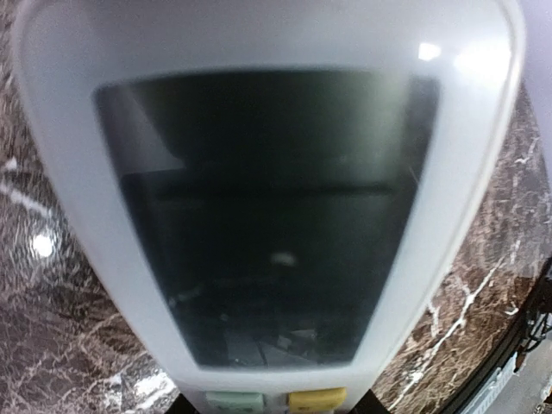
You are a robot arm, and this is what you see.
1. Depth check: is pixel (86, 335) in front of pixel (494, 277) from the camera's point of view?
Yes.
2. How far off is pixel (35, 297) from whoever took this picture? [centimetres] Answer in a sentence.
I'd say 12.6cm.
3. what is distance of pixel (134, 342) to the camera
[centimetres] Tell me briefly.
Close to 14.6cm.
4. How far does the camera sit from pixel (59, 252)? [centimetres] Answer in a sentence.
Pixel (59, 252) sits about 13.4cm away.
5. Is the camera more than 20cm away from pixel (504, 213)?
Yes.
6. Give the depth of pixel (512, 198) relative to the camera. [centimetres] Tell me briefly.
Looks like 32.0cm.
